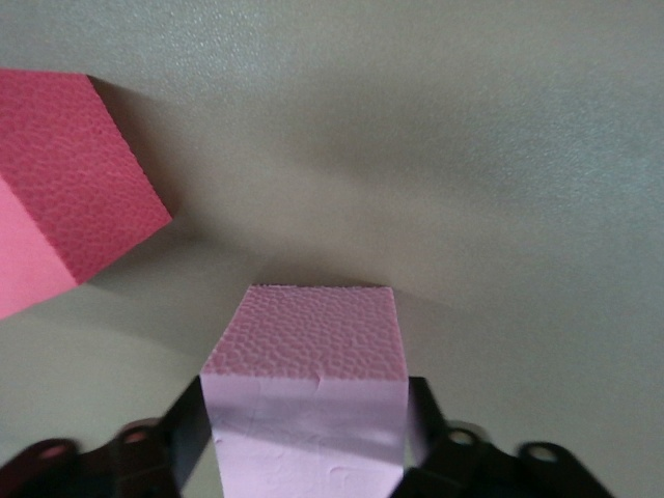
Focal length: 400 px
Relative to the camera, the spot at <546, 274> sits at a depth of 0.16 meters.
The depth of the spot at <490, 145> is 0.15 meters.
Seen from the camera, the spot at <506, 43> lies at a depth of 0.13 meters.
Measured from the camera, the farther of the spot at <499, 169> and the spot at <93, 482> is the spot at <499, 169>.
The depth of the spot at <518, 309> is 0.17 meters.
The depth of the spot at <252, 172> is 0.15 meters.
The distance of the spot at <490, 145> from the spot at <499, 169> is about 0.01 meters.
